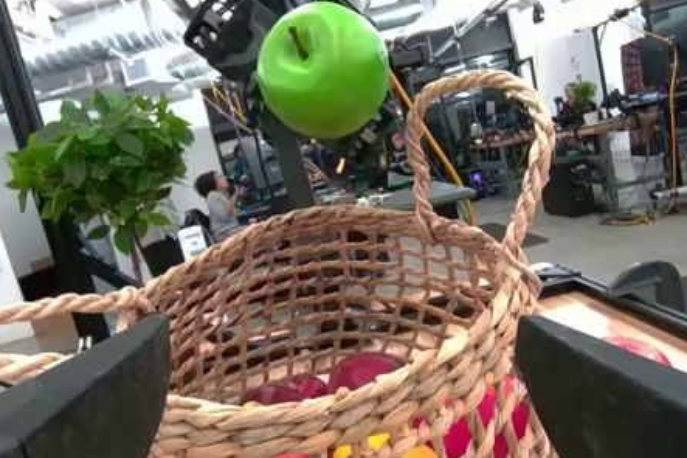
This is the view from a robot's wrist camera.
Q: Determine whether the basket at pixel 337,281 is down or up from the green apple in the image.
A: down
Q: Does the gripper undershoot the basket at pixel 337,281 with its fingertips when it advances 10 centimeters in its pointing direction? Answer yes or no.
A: yes
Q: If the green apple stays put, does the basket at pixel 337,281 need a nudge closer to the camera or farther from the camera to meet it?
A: closer
